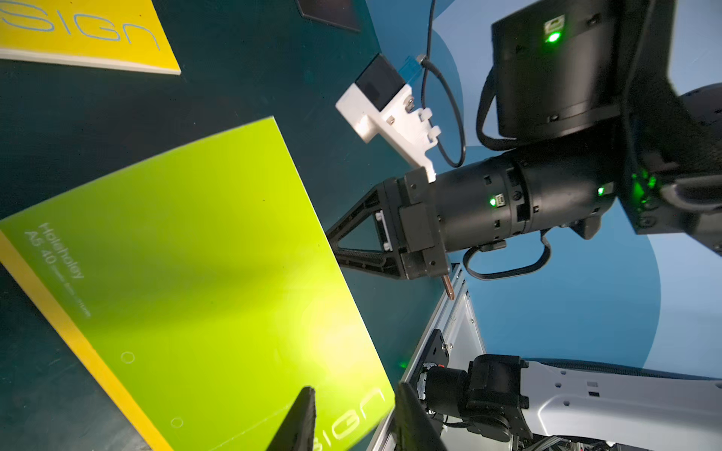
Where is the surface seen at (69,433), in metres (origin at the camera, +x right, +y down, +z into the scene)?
(-0.151, 0.095, 0.131)

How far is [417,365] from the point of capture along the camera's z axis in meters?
0.392

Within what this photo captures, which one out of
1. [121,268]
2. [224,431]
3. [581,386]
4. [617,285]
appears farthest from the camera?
[617,285]

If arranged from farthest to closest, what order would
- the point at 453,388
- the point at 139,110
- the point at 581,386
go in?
the point at 453,388
the point at 581,386
the point at 139,110

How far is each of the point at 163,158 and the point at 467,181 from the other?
0.564 feet

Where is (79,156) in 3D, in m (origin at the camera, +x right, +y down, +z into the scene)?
(-0.162, -0.046, 0.147)

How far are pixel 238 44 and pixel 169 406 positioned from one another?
27.3cm

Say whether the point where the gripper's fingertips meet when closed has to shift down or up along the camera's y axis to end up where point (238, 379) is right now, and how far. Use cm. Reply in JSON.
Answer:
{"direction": "down", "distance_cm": 2.3}

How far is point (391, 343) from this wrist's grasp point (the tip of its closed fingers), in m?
0.276

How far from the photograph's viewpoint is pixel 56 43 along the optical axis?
5.66 inches

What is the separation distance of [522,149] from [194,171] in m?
0.190

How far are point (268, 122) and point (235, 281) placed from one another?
0.079m

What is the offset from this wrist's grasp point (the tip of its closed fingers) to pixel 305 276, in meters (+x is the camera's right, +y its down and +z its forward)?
(-0.029, -0.031, 0.046)

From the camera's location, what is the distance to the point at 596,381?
0.282 metres

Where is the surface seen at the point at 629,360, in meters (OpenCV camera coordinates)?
(0.567, 0.236, 0.522)

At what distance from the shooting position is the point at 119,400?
14.6cm

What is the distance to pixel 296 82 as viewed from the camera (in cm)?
28.3

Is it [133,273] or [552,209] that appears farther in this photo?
[552,209]

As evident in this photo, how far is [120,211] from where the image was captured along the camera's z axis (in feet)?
0.383

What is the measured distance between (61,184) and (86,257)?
0.193 feet

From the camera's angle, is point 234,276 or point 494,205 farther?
point 494,205

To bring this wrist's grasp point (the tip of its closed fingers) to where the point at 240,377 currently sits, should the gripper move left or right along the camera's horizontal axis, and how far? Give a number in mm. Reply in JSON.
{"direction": "left", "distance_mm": 66}

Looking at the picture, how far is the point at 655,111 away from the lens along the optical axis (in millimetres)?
116

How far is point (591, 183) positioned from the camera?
147 mm

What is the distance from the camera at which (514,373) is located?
0.326 meters

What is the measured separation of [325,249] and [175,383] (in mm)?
106
